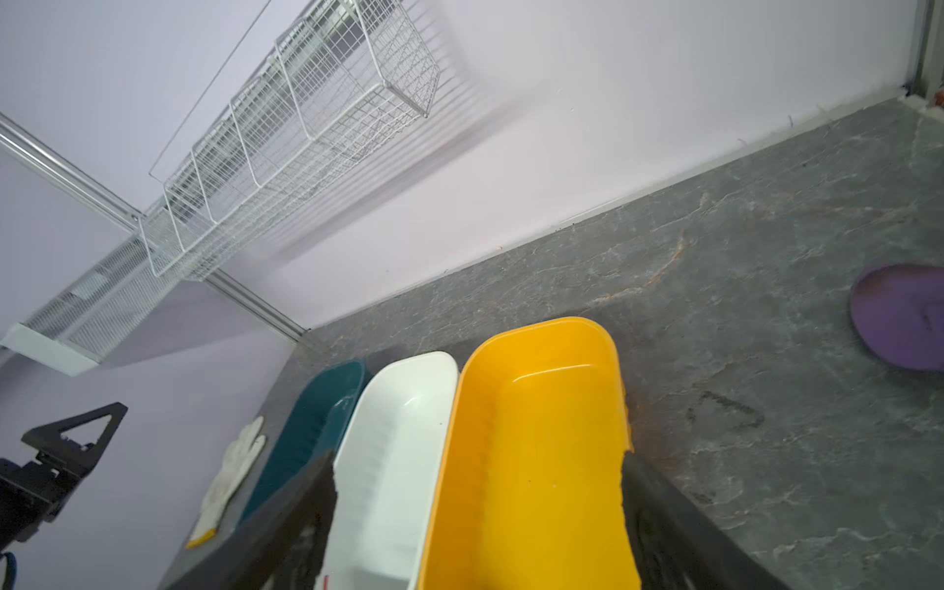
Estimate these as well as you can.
[request] Right or left: which way to slide the gripper toward the white tub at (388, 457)?
A) left B) right
[reply] A) left
[request] The white tub: how far in front of the fingers, along the direction the hand points?
A) 18 inches B) 9 inches
[reply] B) 9 inches
[request] Is the orange bin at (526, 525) right of the gripper or left of it?
A) left B) right
[reply] B) right
[request] Approach-axis distance from fingertips to the orange bin, please. Use inches. Roughly is fine.
[reply] 4 inches.
[request] camera image wise should i go up or down to be aiming at the orange bin
A) up B) down
[reply] B) down
